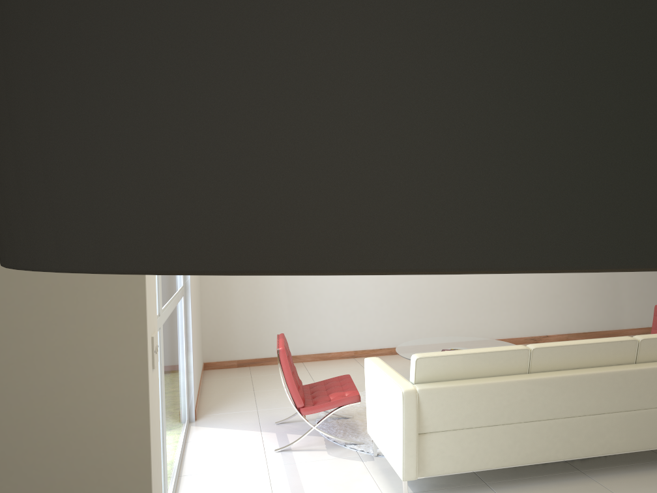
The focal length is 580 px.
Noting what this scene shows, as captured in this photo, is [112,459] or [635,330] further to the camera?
[635,330]

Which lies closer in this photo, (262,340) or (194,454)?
(194,454)

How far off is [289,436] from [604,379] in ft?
8.35

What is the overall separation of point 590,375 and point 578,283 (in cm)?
511

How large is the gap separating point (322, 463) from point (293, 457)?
0.27m

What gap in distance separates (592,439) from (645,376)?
0.55 metres

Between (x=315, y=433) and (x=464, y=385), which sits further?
(x=315, y=433)

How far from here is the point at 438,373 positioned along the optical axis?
3673 millimetres

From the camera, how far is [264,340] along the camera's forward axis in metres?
7.69

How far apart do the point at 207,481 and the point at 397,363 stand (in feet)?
12.3

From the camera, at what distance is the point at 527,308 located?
835 cm

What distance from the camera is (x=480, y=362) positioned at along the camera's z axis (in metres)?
3.70

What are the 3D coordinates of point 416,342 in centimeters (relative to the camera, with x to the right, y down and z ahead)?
(101, 110, 670)

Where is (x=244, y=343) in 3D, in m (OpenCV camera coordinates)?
(-1.10, 1.26, 7.65)

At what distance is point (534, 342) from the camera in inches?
329

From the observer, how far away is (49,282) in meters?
1.75

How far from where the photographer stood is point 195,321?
6.03 metres

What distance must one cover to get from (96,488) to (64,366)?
381mm

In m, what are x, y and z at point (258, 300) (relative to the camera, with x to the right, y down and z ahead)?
(-0.92, 0.72, 7.67)

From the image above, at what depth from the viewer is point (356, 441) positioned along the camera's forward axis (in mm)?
4789

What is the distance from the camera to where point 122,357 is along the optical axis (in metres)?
1.80

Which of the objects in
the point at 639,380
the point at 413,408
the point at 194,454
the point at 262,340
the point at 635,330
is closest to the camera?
the point at 413,408

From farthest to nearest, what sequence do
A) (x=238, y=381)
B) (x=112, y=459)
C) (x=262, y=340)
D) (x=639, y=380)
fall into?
(x=262, y=340), (x=238, y=381), (x=639, y=380), (x=112, y=459)
